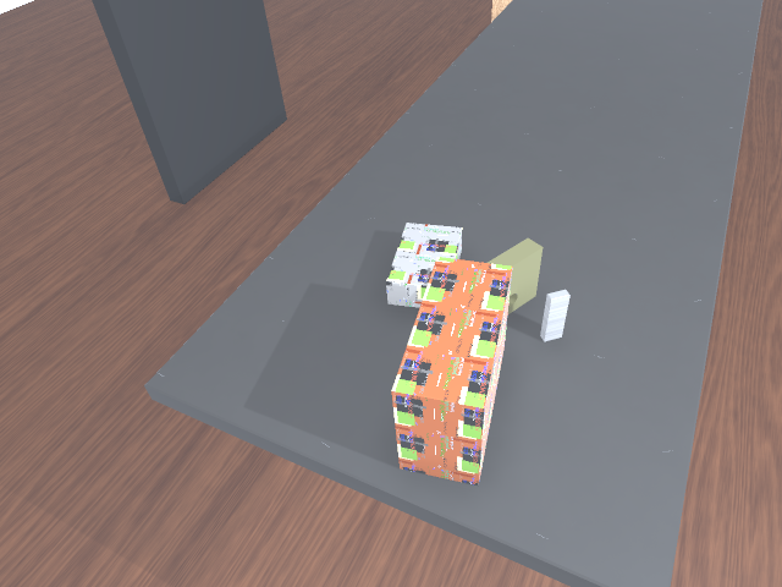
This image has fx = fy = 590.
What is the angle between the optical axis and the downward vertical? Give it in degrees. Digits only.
46
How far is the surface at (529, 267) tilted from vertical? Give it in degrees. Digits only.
0
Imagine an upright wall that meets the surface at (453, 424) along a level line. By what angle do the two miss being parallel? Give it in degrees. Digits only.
0
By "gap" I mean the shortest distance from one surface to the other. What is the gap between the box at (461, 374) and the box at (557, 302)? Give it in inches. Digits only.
1.8
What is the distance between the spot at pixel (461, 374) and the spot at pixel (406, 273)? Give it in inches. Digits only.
9.7
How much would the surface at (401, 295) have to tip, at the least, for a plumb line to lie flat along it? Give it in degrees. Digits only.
0
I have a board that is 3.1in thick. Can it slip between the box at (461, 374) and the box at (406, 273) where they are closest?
no
